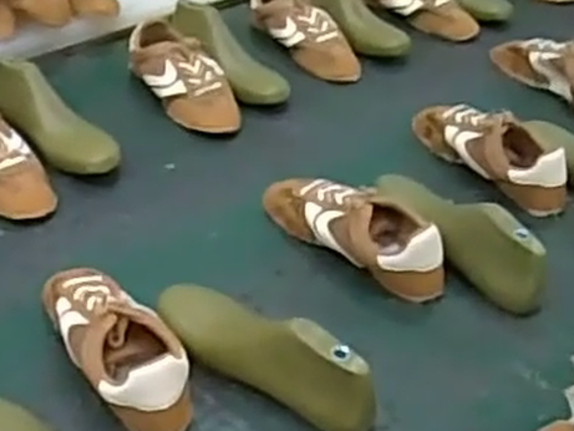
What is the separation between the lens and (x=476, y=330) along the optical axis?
3.052 feet

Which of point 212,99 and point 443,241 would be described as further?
point 212,99

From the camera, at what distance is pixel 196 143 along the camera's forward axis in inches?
46.40

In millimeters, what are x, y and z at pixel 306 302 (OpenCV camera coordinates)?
(20, 86, 944)

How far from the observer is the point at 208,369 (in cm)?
84.3

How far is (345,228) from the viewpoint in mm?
969

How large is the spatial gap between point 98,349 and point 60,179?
1.066ft

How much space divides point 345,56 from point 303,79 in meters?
0.066

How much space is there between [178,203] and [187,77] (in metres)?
0.213

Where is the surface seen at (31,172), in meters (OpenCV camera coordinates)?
(-0.282, -0.047, 1.044)

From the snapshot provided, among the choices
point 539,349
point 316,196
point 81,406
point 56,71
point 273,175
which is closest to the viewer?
point 81,406

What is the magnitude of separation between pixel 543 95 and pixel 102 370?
2.610 feet

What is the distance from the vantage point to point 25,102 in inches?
43.81

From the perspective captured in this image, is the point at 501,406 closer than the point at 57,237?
Yes

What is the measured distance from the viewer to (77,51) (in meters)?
1.312

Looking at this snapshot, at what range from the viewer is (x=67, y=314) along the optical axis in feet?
2.784

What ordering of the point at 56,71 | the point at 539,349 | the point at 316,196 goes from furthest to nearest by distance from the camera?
the point at 56,71, the point at 316,196, the point at 539,349

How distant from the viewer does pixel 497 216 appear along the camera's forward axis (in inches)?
36.96

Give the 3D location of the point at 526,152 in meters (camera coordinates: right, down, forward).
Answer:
(0.283, -0.075, 1.127)

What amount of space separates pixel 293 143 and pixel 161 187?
18.9 centimetres

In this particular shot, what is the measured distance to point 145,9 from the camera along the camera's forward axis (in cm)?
135.0

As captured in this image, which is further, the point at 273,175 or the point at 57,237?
the point at 273,175

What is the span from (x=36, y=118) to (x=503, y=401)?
61.0 cm
